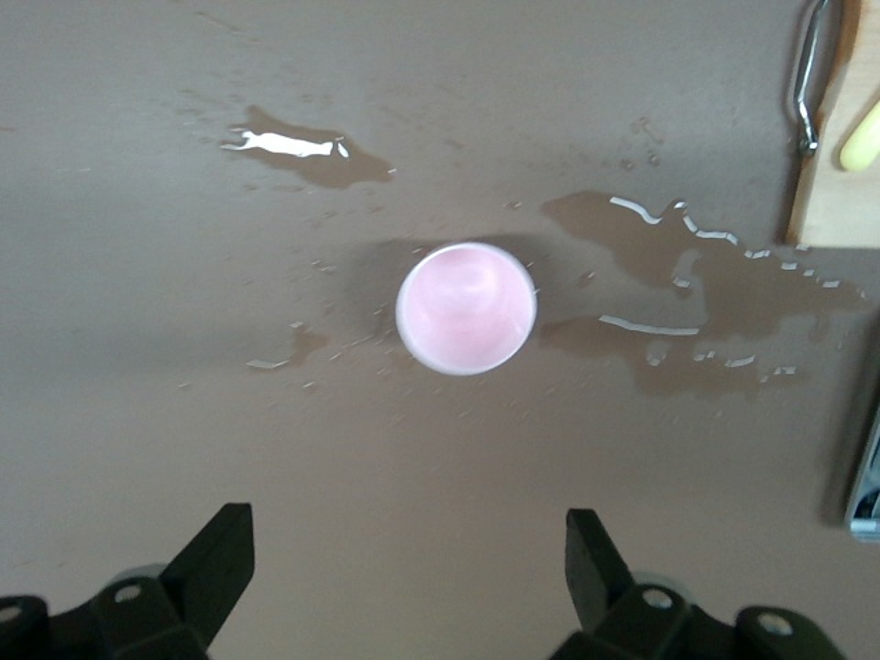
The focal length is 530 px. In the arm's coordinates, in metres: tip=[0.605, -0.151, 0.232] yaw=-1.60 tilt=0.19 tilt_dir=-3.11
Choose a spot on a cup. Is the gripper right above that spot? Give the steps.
Cup: at (465, 301)
Where the gripper would land: (425, 329)
Offset right in the picture: about 0.028 m
Offset up in the picture: about 0.027 m
Picture right, in the arm's axes = (cos(yaw), sin(yaw)) = (cos(-1.60), sin(-1.60)) = (-0.029, -1.000)
Picture up, in the arm's axes = (-sin(yaw), cos(yaw)) = (1.000, -0.029)
Move = offset right * picture right + offset up * picture up = 0.028 * (-0.029, -1.000) + 0.027 * (1.000, -0.029) = (0.026, -0.029) m
New position = tip + move = (0.605, -0.151) + (0.026, -0.029) = (0.631, -0.180) m
Distance to move = sqrt(0.026^2 + (-0.029)^2) = 0.039 m
Lined up (within 0.02 m)? 0.039 >= 0.02, so no
